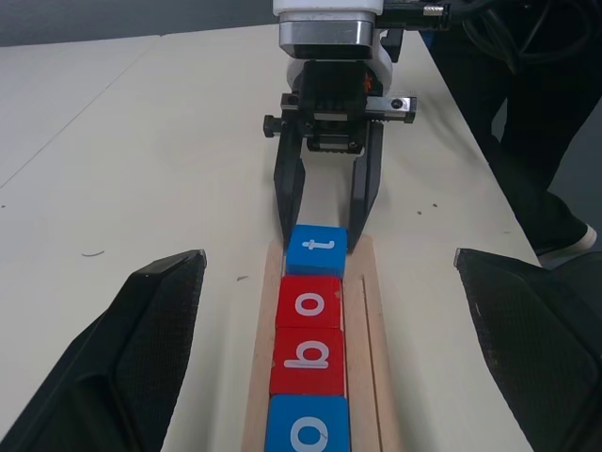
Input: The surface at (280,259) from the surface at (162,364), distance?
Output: Around 13.8 centimeters
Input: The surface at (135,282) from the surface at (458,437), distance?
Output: Around 13.8 centimeters
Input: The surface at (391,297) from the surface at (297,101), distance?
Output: Around 12.2 centimeters
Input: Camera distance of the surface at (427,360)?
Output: Around 16.8 centimeters
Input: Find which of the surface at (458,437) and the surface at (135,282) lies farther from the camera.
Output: The surface at (458,437)
